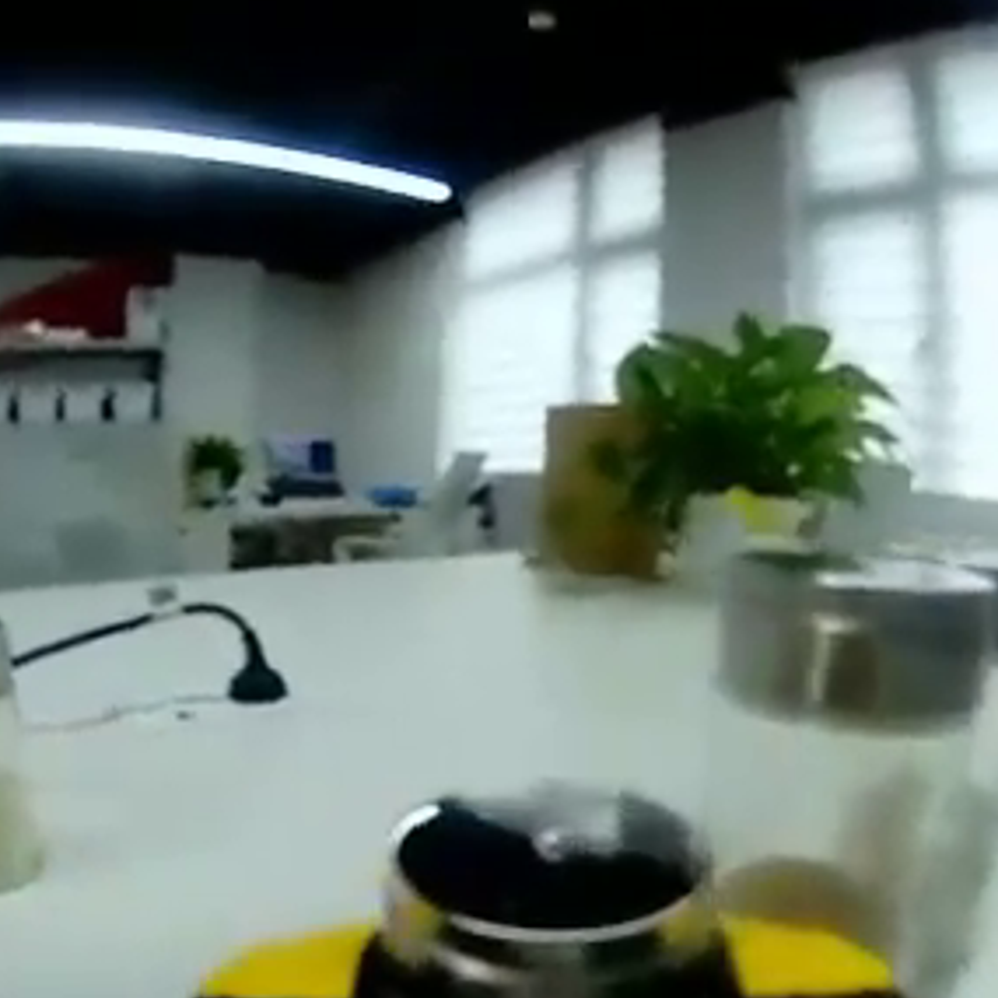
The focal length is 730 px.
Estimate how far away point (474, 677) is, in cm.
50.1
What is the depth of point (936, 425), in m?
2.170
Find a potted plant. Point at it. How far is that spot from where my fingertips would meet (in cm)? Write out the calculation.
Where the fingertips would meet: pixel (534, 889), depth ≈ 12.4 cm
Potted plant: pixel (758, 425), depth ≈ 83.5 cm
Forward = object depth − fingertip depth = 83.5 − 12.4 = 71.1 cm
Right of the fingertips ≈ 25.4 cm
Down from the fingertips ≈ -26.9 cm
Distance = √(forward² + right² + down²) = √(71.1² + 25.4² + (-26.9)²) = 80.1 cm
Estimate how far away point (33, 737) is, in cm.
31.9
